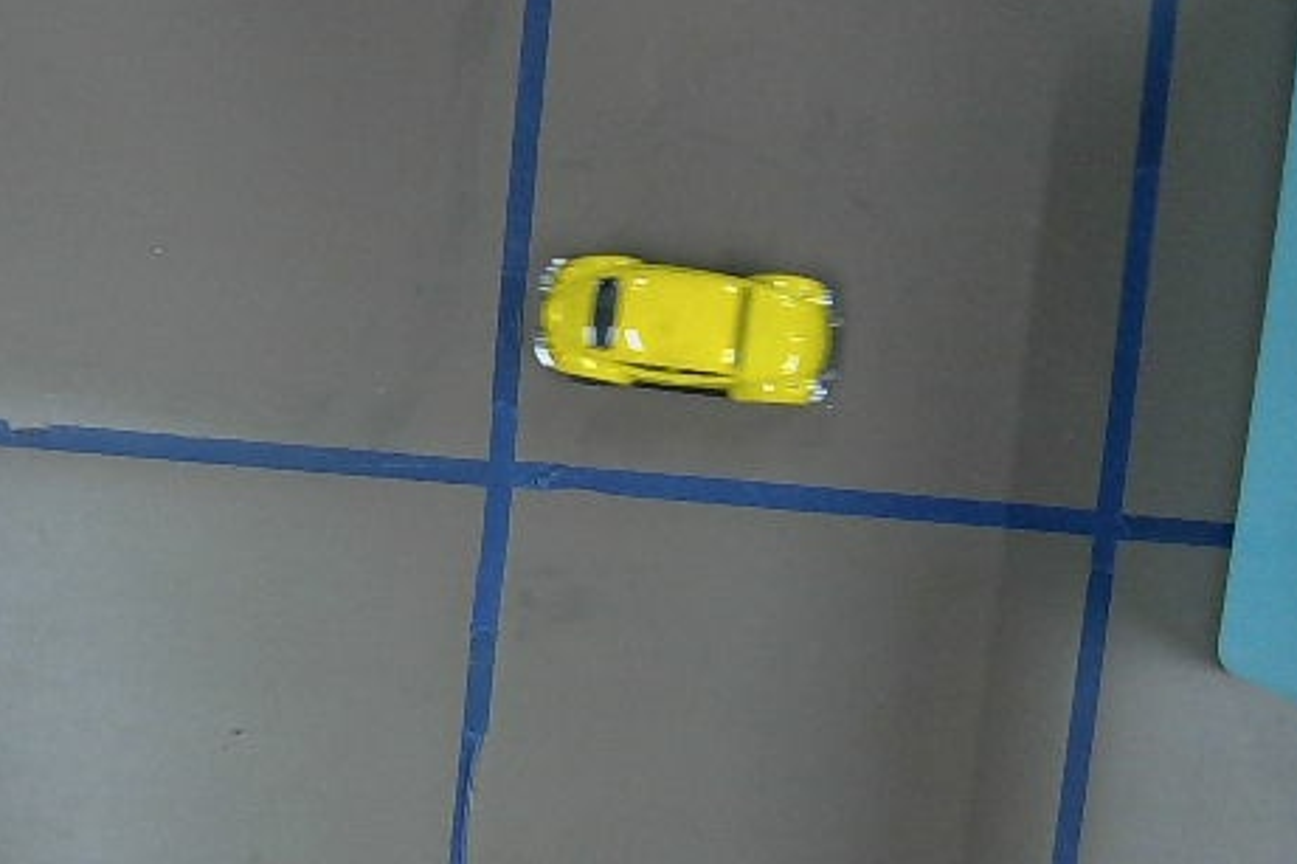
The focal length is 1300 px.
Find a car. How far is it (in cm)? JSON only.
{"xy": [623, 319], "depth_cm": 48.3}
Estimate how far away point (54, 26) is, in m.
0.492
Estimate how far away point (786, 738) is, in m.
0.514
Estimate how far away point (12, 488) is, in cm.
50.6
